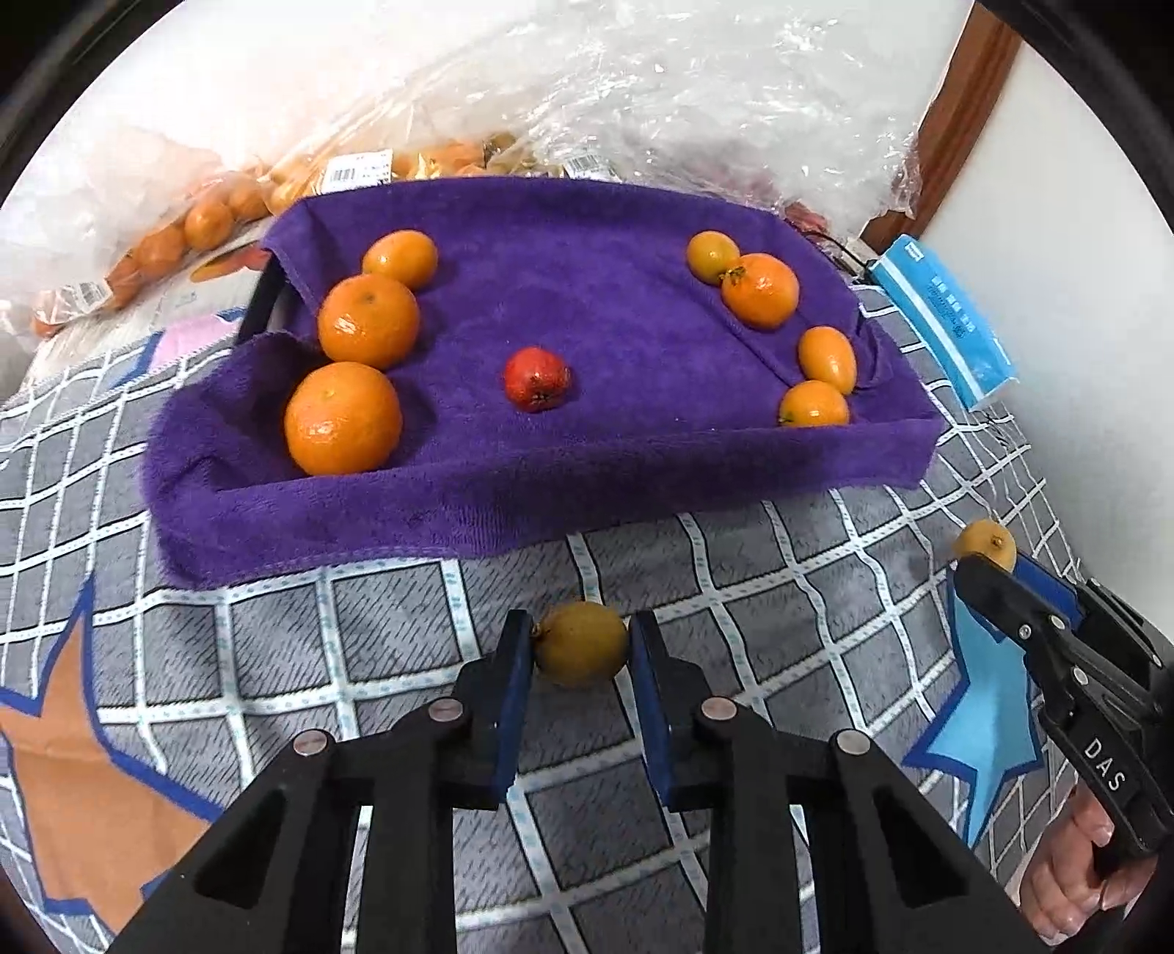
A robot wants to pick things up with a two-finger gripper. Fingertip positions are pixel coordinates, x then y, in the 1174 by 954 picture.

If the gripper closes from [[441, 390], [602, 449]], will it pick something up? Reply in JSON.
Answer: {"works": false, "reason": "slips"}

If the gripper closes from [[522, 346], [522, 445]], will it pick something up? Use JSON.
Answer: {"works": true}

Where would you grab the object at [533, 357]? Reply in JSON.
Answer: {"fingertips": [[455, 371], [610, 428]]}

